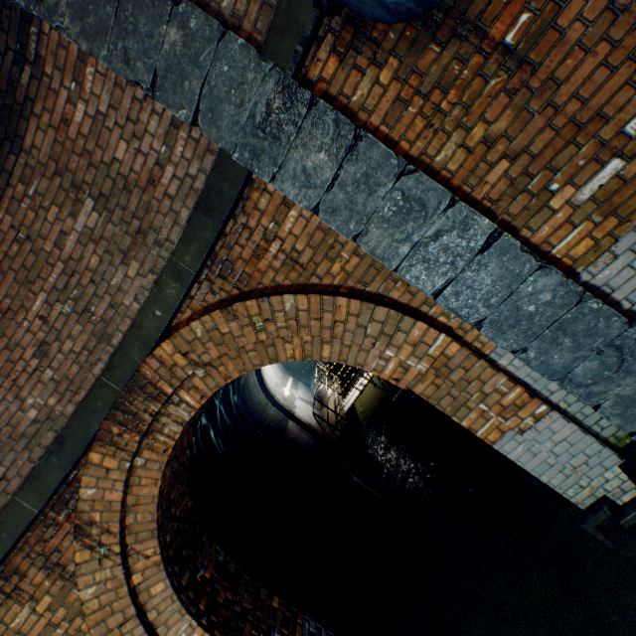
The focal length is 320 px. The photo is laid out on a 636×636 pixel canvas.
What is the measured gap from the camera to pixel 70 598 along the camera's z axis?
10.1 feet

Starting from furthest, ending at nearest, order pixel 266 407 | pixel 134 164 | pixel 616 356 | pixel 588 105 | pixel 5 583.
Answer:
pixel 266 407 → pixel 5 583 → pixel 134 164 → pixel 616 356 → pixel 588 105

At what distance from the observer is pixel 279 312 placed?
2.81 metres

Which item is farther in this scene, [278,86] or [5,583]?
[5,583]

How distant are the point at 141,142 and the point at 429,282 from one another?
106 inches

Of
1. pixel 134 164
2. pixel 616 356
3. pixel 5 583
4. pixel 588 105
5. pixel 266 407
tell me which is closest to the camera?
pixel 588 105

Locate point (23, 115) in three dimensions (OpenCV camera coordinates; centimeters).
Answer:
(-263, -180, 284)

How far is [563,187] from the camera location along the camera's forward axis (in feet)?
7.10

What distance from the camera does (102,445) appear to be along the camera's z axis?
307 centimetres

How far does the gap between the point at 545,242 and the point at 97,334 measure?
4.00m

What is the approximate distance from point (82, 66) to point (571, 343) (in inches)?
176

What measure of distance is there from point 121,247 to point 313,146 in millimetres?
2042

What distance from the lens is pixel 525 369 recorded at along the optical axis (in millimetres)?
2721

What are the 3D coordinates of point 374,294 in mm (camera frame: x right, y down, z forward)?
(489, -204, 2771)

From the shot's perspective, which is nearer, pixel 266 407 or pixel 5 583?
pixel 5 583

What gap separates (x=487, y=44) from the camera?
195 cm

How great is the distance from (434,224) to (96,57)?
2821mm

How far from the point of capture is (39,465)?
307 centimetres

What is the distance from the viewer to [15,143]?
292 centimetres

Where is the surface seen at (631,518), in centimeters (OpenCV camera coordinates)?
(269, 172, 272)

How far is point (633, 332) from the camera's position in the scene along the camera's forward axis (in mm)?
2252

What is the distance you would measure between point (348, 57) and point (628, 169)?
1.96m

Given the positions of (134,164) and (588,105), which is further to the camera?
(134,164)
